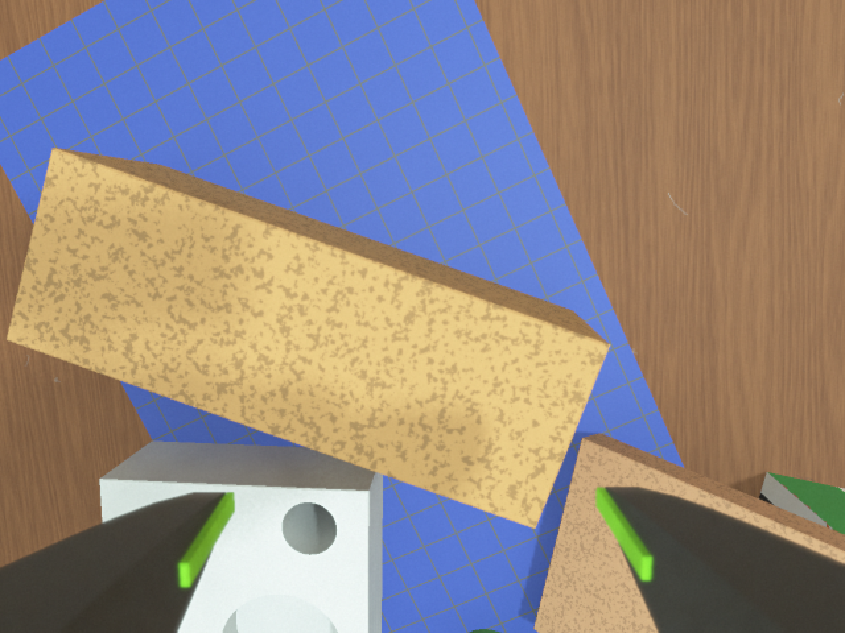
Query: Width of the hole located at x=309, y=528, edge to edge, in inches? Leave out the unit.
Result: 0.9
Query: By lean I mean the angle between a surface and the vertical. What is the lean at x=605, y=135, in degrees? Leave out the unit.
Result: 90
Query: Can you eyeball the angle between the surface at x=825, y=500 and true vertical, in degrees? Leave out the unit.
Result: 0
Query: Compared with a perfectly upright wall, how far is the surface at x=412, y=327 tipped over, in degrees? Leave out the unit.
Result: 90
